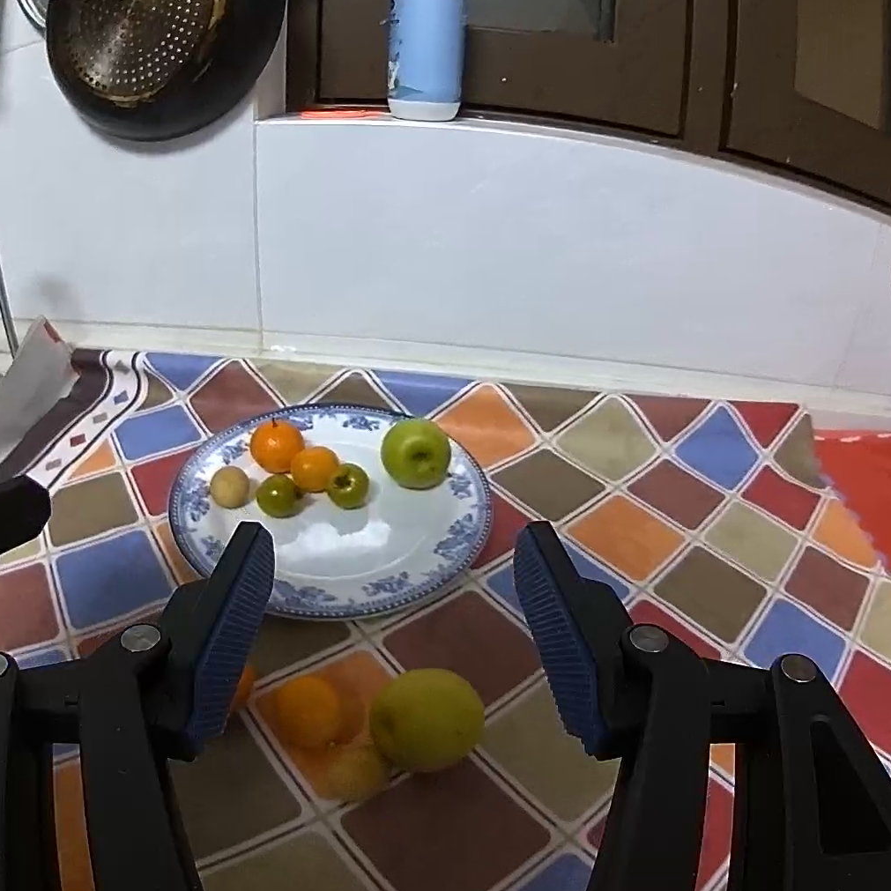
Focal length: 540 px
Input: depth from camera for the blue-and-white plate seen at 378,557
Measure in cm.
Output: 32.4cm
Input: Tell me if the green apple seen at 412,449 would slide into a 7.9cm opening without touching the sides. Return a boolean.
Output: true
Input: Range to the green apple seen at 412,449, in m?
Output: 0.367m
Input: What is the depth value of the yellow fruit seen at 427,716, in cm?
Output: 19.1cm
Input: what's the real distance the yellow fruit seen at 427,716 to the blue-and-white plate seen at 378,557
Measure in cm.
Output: 13.8cm
